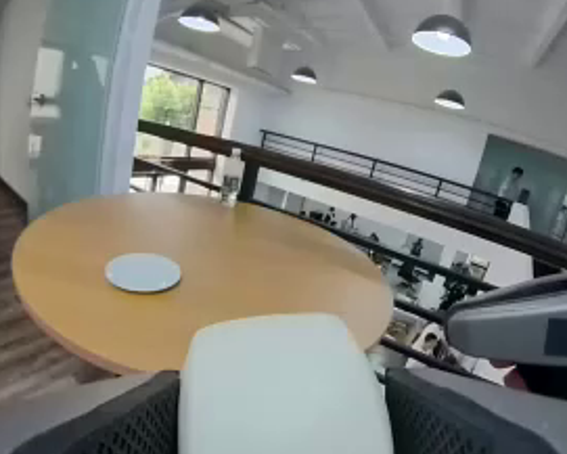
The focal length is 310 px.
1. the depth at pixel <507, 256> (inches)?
181 in.
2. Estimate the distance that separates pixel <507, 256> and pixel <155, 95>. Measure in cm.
669 cm.
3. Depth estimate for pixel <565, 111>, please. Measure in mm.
4719 mm.
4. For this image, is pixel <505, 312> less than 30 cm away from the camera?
Yes.
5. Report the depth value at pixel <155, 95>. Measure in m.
5.19 m.
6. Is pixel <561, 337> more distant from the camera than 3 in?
Yes.
